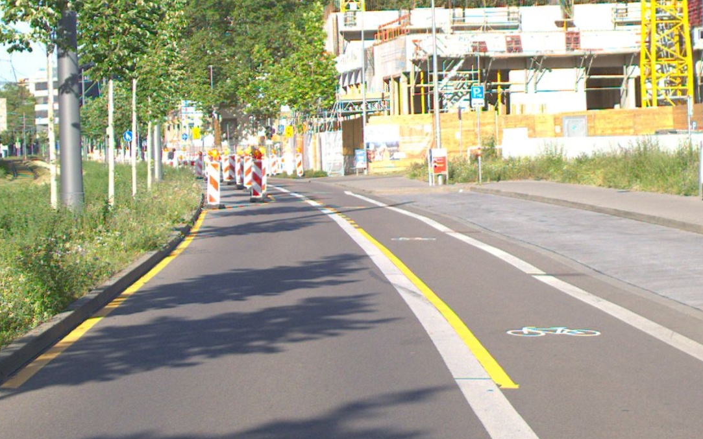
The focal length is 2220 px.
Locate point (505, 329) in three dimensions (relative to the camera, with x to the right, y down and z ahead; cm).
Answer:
(127, 91, 1846)

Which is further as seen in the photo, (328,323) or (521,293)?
(521,293)

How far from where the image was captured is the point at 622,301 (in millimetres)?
21699

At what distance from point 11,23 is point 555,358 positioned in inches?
659

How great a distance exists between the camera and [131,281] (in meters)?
23.4

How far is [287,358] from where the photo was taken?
1593 centimetres

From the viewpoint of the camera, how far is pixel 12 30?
3125 cm

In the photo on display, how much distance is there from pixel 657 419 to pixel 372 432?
1734 mm

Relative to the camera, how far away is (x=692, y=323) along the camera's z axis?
19.2 meters

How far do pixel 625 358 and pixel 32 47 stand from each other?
17.0 m

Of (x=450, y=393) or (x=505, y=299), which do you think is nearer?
(x=450, y=393)

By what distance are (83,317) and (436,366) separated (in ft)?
14.3

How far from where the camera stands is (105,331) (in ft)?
59.8

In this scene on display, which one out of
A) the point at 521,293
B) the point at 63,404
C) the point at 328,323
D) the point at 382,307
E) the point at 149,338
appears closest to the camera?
the point at 63,404

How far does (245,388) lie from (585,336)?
181 inches

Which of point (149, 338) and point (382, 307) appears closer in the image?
point (149, 338)

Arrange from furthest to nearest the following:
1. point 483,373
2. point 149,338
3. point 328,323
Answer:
point 328,323, point 149,338, point 483,373

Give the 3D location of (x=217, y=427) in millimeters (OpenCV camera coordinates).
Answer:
(-727, 1114, 12056)

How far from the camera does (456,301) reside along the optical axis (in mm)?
21571

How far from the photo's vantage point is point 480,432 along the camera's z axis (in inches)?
465

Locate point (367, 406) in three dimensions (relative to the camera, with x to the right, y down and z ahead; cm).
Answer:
(9, 108, 1291)

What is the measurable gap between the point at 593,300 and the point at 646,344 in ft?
14.3

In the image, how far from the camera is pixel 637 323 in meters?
19.1
